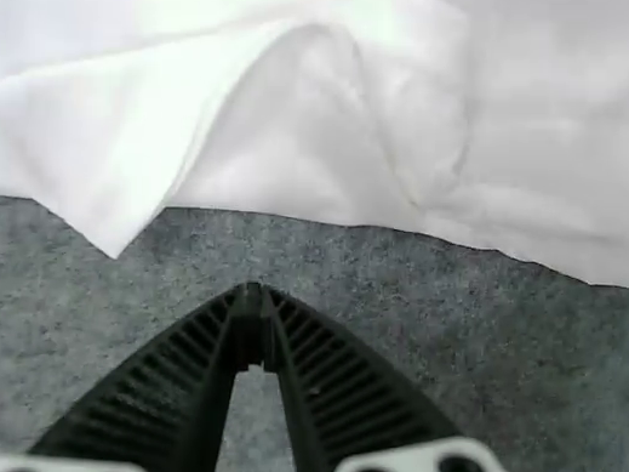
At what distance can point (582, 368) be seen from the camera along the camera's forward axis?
0.181 meters

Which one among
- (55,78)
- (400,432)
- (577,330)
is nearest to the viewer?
(400,432)

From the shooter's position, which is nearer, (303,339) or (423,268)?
(303,339)

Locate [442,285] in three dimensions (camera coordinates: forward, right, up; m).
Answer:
(0.169, 0.038, -0.015)

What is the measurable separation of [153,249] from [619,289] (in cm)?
14.2

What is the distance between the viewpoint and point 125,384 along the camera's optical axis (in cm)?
9.4

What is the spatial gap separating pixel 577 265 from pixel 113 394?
0.138 m

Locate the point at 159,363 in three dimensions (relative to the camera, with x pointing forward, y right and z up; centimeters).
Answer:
(9.9, -2.8, -2.3)

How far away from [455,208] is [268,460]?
0.097m

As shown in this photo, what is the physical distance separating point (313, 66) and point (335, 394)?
0.291 feet

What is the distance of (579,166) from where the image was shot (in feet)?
0.540

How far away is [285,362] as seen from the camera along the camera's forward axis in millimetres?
103

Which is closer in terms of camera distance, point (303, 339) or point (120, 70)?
point (303, 339)

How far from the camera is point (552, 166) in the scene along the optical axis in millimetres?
164

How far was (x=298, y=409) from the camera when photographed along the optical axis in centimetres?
9.2

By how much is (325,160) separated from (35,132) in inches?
3.00

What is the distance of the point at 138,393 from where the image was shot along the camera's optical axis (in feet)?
0.302

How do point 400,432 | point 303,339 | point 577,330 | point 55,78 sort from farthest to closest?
point 577,330, point 55,78, point 303,339, point 400,432

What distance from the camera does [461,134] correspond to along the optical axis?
159 mm

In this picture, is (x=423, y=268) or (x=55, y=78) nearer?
(x=55, y=78)

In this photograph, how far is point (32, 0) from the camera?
13.7 centimetres

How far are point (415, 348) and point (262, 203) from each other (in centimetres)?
6.5

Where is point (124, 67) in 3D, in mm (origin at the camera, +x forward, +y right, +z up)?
(135, -48, 42)
